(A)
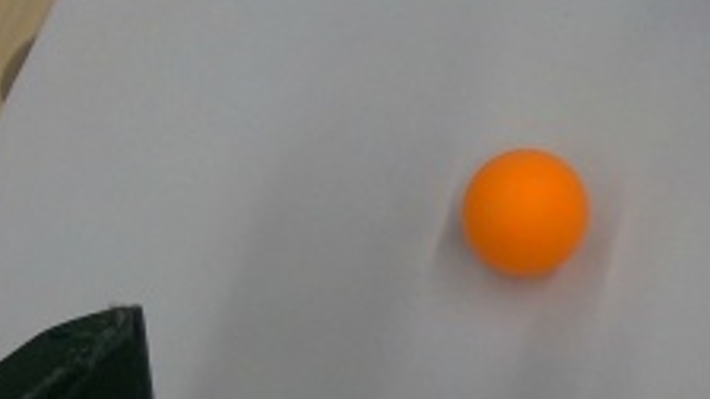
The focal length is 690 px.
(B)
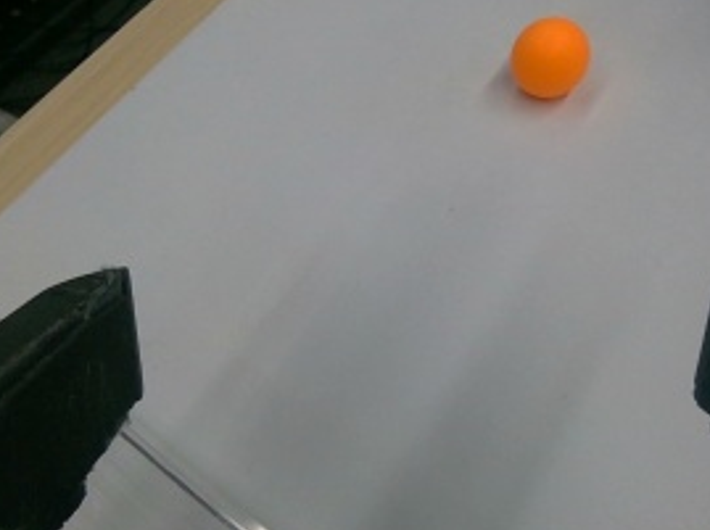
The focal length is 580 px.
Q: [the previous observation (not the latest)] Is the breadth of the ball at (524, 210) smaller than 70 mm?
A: yes
